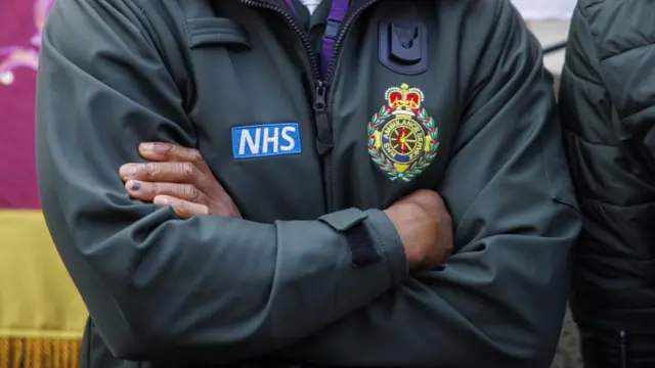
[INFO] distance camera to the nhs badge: 5ft
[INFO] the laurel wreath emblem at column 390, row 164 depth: 6ft
